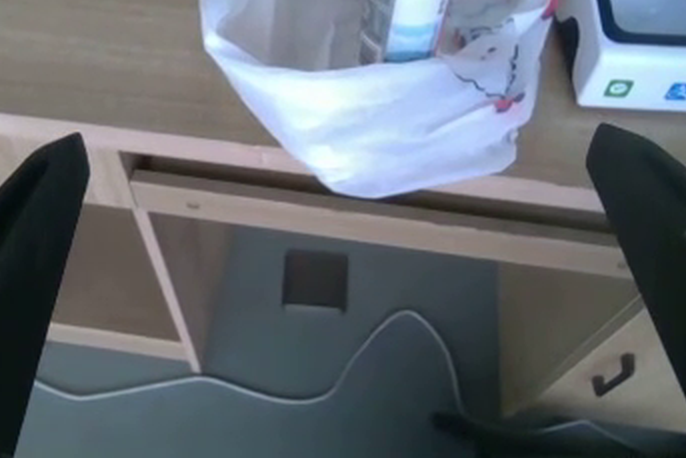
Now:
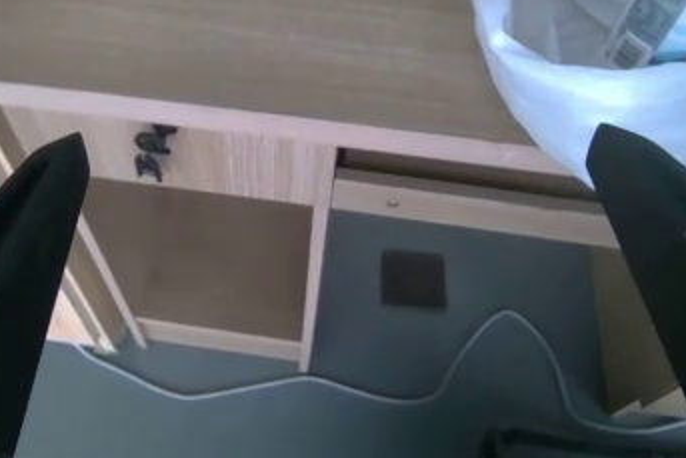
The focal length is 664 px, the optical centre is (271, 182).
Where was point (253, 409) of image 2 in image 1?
[142, 409]
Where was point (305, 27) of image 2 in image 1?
[86, 29]
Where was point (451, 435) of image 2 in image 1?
[338, 435]
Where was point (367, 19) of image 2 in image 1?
[152, 20]
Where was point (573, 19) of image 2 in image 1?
[357, 19]
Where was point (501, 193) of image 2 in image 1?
[293, 194]
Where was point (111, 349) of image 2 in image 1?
hidden
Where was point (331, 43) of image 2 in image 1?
[108, 44]
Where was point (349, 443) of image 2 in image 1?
[235, 443]
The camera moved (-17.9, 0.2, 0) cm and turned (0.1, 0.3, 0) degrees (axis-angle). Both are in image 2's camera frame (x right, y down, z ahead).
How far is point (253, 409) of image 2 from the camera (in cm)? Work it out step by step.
Same point in image 1: (142, 409)
Lens distortion: small
Corrected for the turn = (142, 409) rotated by (-0.1, -0.3, 0) degrees = (138, 411)
Shift in x = 138 - 253 = -115 px
Pixels from centre = 138 - 271 = -133 px
Depth = (focal length * move right - pixels from centre * move ahead) / shift = (664 * (-17.9) - (-133) * 0) / (-115) = (-11885.6 - 0) / (-115) = -11885.6 / (-115) = 103.4 cm
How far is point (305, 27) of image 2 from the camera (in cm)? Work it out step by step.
Same point in image 1: (86, 29)
Lens distortion: small
Corrected for the turn = (86, 29) rotated by (-0.1, -0.3, 0) degrees = (82, 30)
Shift in x = 82 - 305 = -223 px
Pixels from centre = 82 - 271 = -189 px
Depth = (focal length * move right - pixels from centre * move ahead) / shift = (664 * (-17.9) - (-189) * 0) / (-223) = (-11885.6 - 0) / (-223) = -11885.6 / (-223) = 53.3 cm
